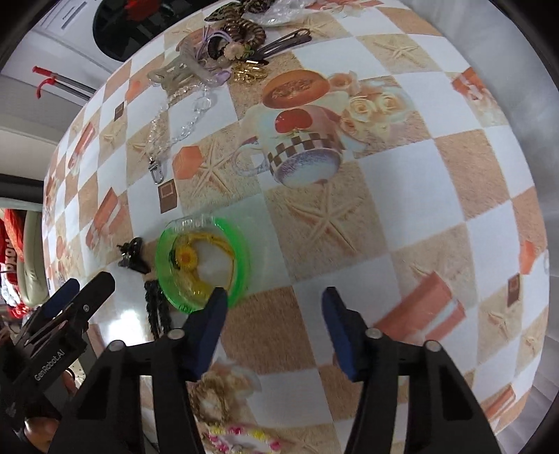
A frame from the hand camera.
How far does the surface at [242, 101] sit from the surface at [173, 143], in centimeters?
7.2
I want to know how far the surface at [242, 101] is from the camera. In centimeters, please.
14.8
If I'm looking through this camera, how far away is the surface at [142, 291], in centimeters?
17.1
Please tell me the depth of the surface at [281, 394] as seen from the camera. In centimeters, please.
13.7
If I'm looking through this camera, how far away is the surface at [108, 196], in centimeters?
18.8
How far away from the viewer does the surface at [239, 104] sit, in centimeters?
14.9
